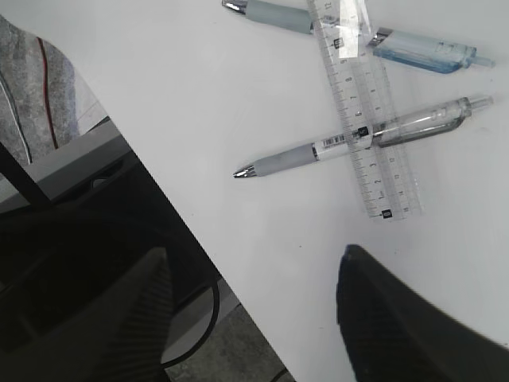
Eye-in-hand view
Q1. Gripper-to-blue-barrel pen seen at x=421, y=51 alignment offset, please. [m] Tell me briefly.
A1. Approximately 0.091m right and 0.047m up.

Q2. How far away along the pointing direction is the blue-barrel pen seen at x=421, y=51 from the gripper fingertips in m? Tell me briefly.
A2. Approximately 0.113m.

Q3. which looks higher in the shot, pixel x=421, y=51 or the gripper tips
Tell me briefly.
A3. In the shot, pixel x=421, y=51 appears higher than the gripper tips.

